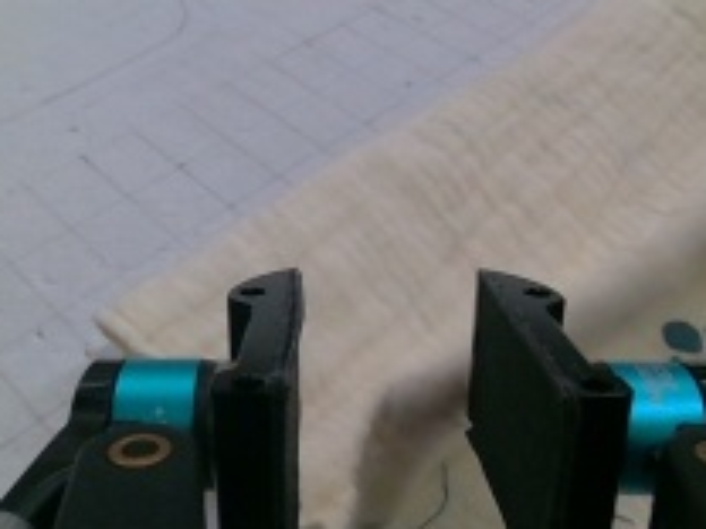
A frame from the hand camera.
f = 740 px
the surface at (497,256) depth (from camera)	0.211 m
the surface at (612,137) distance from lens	0.250 m
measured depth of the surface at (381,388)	0.175 m
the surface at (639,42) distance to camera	0.285 m
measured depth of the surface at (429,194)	0.219 m
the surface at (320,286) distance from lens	0.197 m
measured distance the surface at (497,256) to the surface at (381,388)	0.058 m
